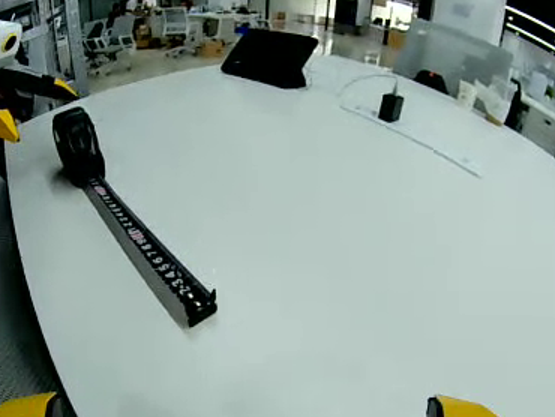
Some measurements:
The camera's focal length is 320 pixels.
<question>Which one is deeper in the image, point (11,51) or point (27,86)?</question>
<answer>point (27,86)</answer>
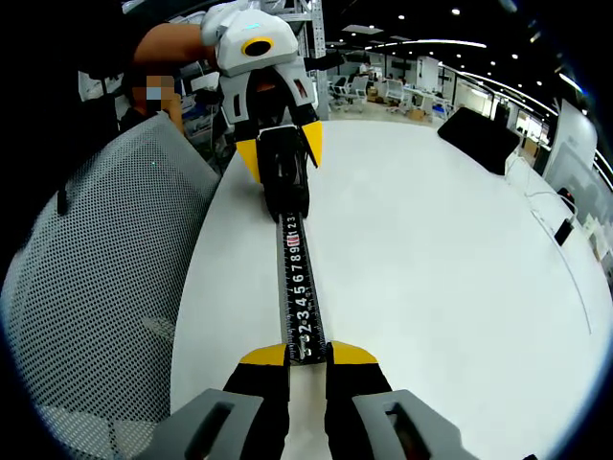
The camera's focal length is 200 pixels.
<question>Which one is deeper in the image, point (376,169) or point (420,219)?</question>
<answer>point (376,169)</answer>
